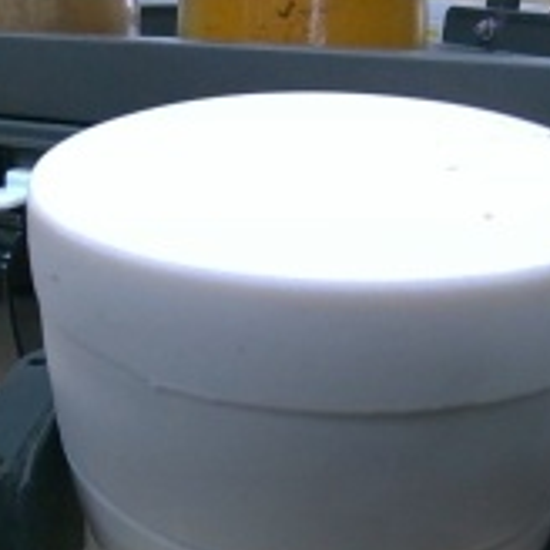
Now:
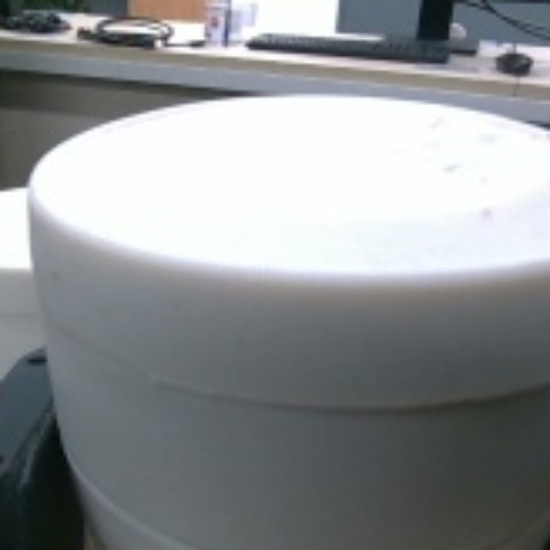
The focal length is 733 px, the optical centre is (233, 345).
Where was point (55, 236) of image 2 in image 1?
on the gripper
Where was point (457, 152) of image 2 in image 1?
on the gripper
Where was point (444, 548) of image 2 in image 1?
on the gripper
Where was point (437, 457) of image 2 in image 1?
on the gripper
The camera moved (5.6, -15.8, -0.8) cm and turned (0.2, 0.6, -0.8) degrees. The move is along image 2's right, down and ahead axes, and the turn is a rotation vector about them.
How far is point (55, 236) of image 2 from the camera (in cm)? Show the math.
In image 1: it moves with the camera, so can't triangulate
Depth by eye ≈ 6.0 cm
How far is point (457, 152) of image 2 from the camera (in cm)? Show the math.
In image 1: it moves with the camera, so can't triangulate
Depth by eye ≈ 7.3 cm
